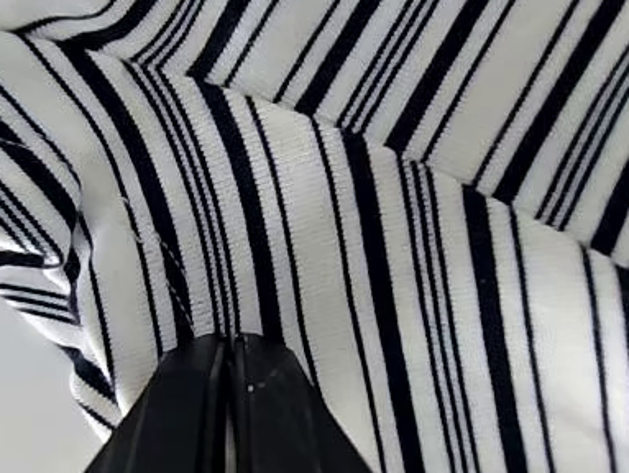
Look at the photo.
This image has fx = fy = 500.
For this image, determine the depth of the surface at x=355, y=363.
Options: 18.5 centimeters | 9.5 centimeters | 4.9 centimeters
9.5 centimeters
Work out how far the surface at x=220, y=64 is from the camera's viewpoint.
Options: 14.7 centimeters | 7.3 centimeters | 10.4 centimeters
10.4 centimeters
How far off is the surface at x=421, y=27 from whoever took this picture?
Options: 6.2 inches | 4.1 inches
4.1 inches
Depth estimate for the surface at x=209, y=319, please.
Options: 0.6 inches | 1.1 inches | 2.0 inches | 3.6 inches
3.6 inches
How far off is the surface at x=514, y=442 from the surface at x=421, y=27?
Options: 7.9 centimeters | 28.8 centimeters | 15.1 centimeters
7.9 centimeters
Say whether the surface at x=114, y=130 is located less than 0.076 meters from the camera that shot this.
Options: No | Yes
No
